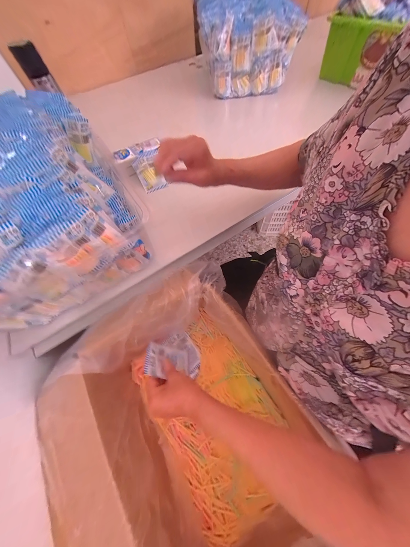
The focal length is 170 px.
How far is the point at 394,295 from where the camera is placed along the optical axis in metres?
0.14

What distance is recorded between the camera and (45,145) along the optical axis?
0.786 ft

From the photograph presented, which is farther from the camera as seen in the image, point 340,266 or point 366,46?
point 366,46

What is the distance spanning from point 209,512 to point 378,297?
47.8cm

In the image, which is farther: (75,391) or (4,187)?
(75,391)

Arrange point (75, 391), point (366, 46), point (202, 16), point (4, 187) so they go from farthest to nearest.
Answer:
1. point (202, 16)
2. point (366, 46)
3. point (75, 391)
4. point (4, 187)

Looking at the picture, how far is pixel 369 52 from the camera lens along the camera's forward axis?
0.60m

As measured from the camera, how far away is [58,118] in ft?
1.09

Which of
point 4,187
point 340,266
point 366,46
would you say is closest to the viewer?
point 340,266

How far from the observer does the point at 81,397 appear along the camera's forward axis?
0.26 meters

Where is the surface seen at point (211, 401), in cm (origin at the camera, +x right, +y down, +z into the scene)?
(1.0, 20.0, 27.1)

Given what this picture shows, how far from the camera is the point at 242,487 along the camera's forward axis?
0.34m

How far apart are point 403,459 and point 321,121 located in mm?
1703

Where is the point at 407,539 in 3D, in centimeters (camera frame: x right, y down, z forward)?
(15.5, 20.3, 13.2)

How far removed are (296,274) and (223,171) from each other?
22.9 cm

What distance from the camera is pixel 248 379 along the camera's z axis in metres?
0.41

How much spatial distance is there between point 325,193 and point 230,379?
41.6 centimetres

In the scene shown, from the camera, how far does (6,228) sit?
0.21 metres

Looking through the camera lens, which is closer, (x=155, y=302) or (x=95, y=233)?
(x=95, y=233)

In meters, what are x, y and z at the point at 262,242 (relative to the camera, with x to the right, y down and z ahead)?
(0.392, -0.210, 1.173)

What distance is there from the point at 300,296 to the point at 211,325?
26.3cm

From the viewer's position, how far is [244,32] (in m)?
0.58

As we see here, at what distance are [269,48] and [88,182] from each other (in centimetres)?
82.0
